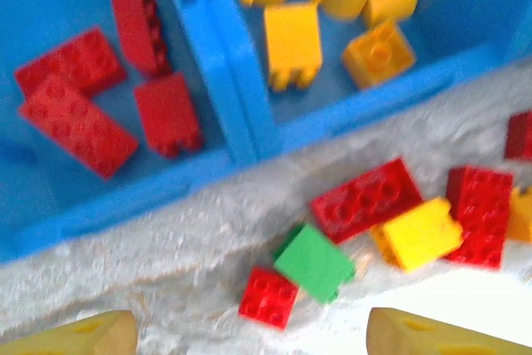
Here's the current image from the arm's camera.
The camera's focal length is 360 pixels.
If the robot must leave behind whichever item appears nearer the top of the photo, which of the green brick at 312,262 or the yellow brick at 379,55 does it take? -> The green brick
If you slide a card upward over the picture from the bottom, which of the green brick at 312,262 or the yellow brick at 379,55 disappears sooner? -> The green brick
